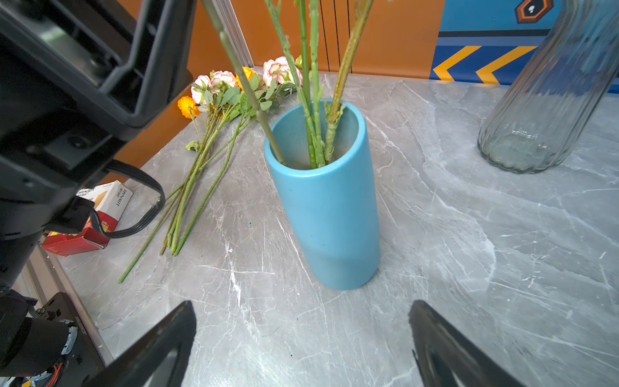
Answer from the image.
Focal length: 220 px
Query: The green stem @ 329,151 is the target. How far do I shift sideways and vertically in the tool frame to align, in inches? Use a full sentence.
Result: To center the green stem @ 329,151 on the tool axis, the gripper moves 1.0 in to the right and 1.3 in up.
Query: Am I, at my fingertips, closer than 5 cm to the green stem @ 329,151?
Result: No.
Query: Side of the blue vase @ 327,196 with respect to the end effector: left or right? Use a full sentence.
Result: Relative to the end effector, the blue vase @ 327,196 falls on the right.
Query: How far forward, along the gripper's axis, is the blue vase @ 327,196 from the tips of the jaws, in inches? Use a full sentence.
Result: Looking down the gripper's axis, the fingertips are behind the blue vase @ 327,196 by 2.4 in.
